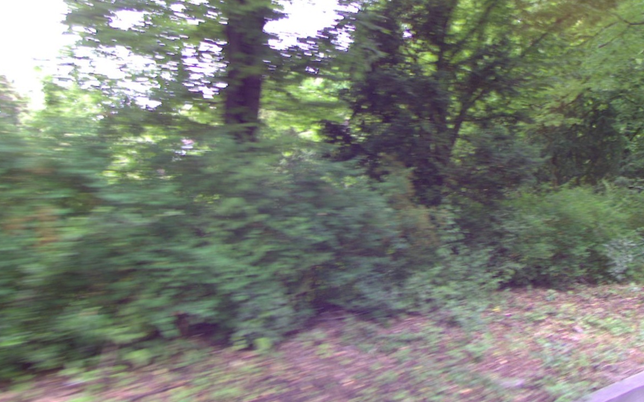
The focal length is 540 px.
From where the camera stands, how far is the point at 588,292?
26.6 ft

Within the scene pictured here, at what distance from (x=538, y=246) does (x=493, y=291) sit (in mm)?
930

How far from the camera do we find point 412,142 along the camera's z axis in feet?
26.9

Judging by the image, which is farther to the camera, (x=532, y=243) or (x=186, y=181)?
(x=532, y=243)

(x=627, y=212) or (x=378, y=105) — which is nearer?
(x=378, y=105)

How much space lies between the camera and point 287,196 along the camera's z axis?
502cm

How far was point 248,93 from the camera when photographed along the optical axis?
22.3ft

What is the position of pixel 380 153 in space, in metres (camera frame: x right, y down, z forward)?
(0.93, -0.74, 8.83)

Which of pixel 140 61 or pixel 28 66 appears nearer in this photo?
pixel 140 61

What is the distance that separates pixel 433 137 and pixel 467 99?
2.38 feet

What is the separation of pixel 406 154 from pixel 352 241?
3.82 meters

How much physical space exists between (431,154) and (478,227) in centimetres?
139

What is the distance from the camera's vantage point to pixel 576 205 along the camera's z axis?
878 cm

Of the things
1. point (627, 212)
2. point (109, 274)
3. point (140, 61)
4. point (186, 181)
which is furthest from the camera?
point (627, 212)

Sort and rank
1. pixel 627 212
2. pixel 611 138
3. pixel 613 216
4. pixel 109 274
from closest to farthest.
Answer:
pixel 109 274 < pixel 613 216 < pixel 627 212 < pixel 611 138

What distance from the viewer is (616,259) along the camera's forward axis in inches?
377

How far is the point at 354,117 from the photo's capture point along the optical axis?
904 cm

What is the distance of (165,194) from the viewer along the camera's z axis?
4636 millimetres

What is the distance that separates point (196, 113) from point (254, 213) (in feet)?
10.2

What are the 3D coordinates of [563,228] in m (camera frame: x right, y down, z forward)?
(3.87, 0.43, 9.04)

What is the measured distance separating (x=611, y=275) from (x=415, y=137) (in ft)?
13.4

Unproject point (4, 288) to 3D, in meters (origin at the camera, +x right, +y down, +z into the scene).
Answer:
(-2.14, 0.57, 3.51)

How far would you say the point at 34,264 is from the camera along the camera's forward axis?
322 centimetres
